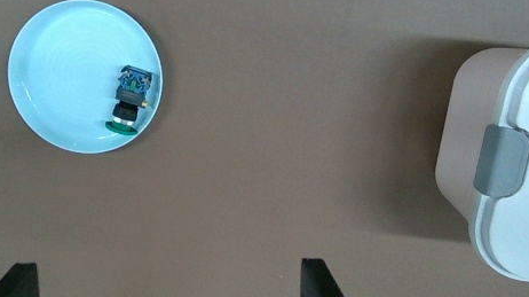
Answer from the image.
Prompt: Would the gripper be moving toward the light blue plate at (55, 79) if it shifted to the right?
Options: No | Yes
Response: No

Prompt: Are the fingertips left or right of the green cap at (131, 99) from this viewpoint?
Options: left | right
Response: right

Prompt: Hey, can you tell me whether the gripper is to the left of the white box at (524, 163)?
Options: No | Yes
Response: Yes

